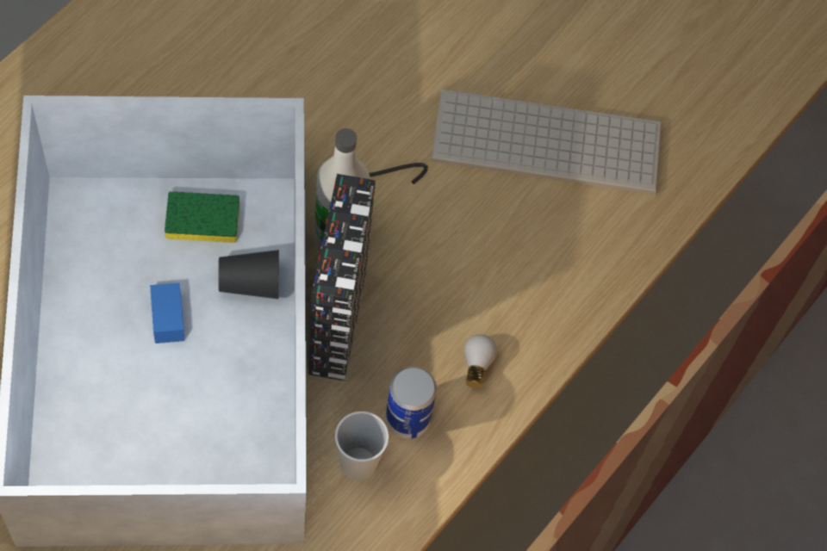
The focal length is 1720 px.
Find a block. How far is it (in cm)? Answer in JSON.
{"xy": [167, 312], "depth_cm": 252.0}
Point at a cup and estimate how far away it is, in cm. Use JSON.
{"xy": [250, 274], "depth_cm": 253.0}
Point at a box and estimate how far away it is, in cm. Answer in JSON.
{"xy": [340, 276], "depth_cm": 229.9}
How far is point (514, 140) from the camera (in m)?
2.723
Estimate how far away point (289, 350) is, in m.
2.552
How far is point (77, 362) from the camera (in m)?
2.521
